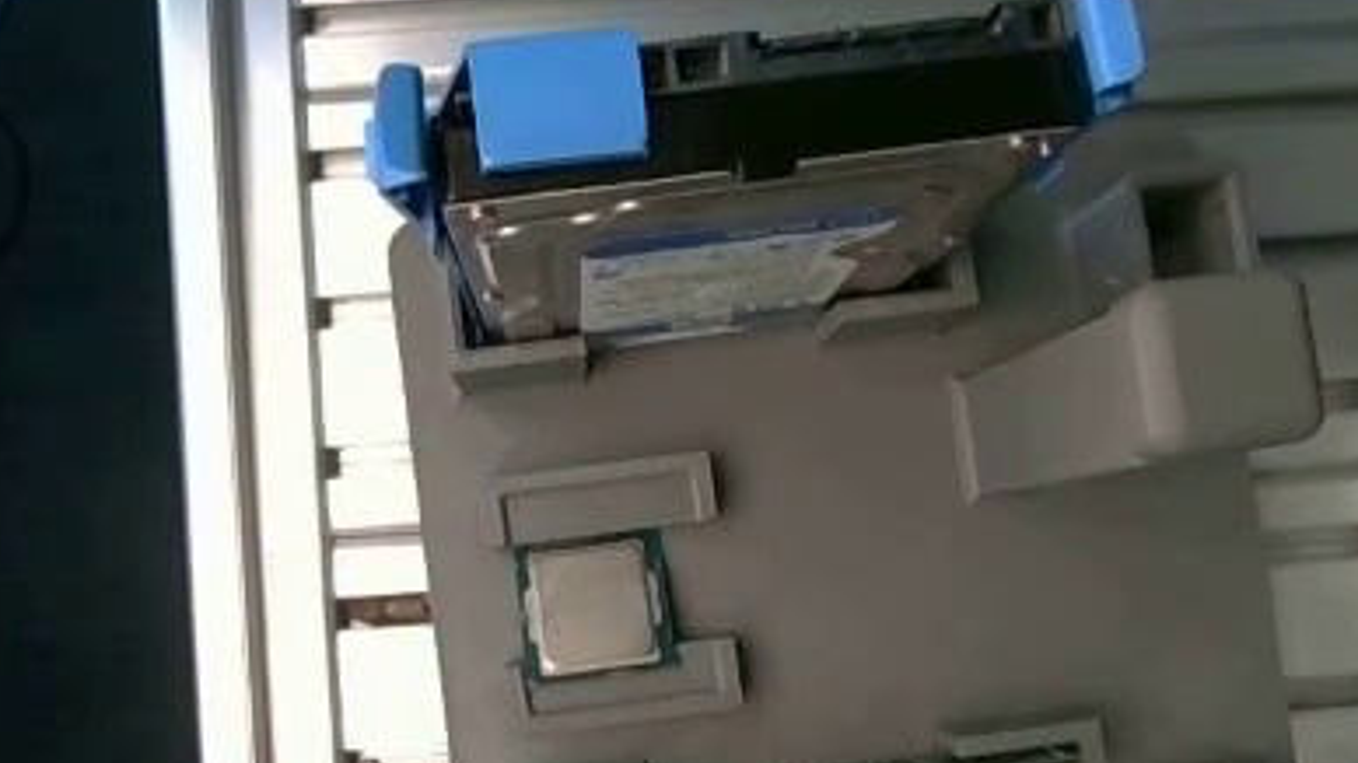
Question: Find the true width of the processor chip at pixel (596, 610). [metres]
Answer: 0.04 m

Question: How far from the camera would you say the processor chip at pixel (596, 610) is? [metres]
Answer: 0.35 m

